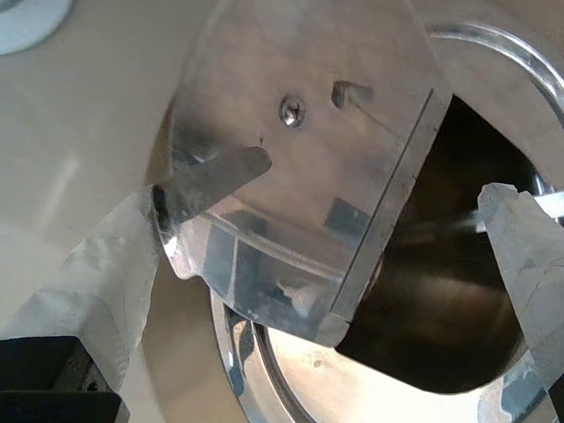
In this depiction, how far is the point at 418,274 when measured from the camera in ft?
0.67

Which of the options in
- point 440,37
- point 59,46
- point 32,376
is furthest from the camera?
point 440,37

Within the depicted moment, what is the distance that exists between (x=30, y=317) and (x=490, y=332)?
0.22 metres

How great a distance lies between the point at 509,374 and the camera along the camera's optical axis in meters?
0.22

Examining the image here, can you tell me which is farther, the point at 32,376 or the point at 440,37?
the point at 440,37

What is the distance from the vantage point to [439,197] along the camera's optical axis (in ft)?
0.68

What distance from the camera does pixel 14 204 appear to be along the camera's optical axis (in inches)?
5.53

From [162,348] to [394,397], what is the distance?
114 mm

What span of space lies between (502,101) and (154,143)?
177 millimetres

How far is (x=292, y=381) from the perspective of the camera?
6.96 inches

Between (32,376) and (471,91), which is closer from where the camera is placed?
(32,376)

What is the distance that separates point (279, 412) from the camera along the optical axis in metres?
0.17

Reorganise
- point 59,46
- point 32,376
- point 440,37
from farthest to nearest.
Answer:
point 440,37 > point 59,46 > point 32,376

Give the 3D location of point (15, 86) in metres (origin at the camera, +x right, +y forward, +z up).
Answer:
(-0.089, 0.139, 0.042)

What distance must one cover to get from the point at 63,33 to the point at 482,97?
0.19m

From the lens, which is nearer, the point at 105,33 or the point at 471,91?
the point at 105,33

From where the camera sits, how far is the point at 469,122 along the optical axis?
0.21m

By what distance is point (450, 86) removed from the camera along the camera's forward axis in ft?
0.65

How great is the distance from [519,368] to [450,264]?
0.256ft

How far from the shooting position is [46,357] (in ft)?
0.23

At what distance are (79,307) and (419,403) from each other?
0.18 metres

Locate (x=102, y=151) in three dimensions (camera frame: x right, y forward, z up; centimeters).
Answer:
(-6.5, 15.0, 2.2)

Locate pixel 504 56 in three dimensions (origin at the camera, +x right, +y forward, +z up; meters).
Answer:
(0.116, 0.213, 0.081)
